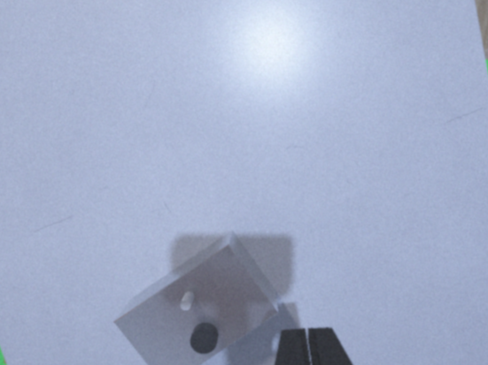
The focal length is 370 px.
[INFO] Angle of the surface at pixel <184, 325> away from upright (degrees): 90
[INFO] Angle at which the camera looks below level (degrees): 83
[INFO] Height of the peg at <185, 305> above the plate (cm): 1
